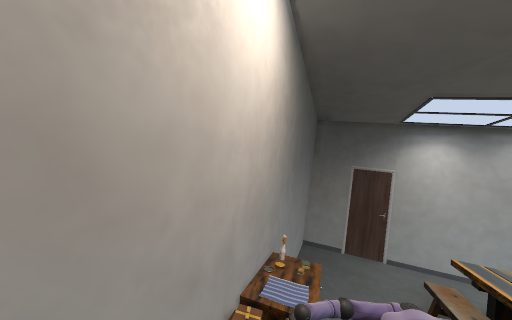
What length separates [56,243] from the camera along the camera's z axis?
15.68 inches

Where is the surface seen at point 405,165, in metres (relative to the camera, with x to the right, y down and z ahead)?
(3.273, 0.120, 4.656)

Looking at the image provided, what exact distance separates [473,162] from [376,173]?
1.745 m

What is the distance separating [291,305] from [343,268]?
3.372m

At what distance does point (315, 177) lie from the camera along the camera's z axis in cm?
526.3

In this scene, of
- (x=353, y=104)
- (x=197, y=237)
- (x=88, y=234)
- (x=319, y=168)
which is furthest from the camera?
(x=319, y=168)

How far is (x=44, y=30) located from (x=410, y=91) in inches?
150.95

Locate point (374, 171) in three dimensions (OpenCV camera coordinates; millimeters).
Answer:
(2703, 262, 4851)

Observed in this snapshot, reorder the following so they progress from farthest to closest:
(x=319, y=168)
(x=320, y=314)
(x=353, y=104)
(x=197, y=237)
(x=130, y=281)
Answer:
(x=319, y=168)
(x=353, y=104)
(x=320, y=314)
(x=197, y=237)
(x=130, y=281)

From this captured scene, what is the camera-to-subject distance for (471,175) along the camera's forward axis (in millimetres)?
4271

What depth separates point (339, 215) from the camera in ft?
16.467

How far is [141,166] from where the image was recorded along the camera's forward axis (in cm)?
55.8

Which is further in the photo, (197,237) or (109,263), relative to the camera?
(197,237)

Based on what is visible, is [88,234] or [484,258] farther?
[484,258]

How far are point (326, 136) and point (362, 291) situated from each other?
3.261 m

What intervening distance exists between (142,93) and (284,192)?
2.029 m

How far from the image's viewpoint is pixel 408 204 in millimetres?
4585

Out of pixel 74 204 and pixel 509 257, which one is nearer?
pixel 74 204

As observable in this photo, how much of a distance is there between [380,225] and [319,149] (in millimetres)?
2163

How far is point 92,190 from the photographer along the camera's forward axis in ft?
1.472

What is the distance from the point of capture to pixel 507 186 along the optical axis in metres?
4.081

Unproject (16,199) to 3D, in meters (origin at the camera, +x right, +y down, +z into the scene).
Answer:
(-0.384, 0.063, 0.341)

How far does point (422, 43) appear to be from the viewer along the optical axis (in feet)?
6.642
